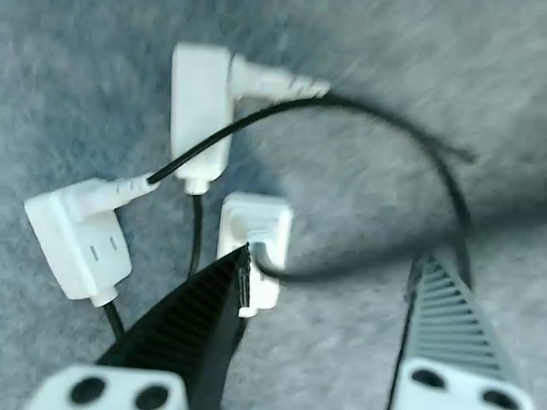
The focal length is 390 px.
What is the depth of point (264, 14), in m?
0.17
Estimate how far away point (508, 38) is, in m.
0.16
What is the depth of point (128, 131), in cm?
18.9
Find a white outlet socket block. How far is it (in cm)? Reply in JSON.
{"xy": [86, 252], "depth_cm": 18.1}
